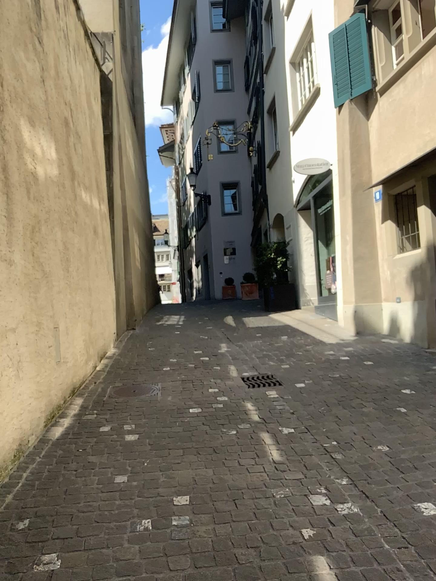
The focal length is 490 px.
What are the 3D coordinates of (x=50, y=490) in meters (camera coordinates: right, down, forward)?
(-0.95, 1.14, 2.76)

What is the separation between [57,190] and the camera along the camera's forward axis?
15.4 ft

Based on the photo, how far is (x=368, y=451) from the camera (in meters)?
3.23

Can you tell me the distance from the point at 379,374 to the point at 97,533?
3.46m

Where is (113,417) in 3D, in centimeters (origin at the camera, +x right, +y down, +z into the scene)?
(-86, 105, 396)

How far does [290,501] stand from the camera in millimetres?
2609

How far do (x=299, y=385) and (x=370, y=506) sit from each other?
2.24m

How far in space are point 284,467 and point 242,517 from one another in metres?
0.64

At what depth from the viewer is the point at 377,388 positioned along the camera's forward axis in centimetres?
454

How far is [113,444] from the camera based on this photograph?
134 inches

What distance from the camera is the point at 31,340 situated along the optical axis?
3.58 metres

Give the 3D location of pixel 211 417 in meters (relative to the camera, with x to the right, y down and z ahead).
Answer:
(-0.06, 1.05, 3.97)

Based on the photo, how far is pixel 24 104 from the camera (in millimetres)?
3947

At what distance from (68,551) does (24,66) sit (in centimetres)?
373

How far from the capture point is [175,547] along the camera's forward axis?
2.21 meters

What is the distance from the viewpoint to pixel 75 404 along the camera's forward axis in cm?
428

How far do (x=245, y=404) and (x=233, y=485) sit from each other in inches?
61.0
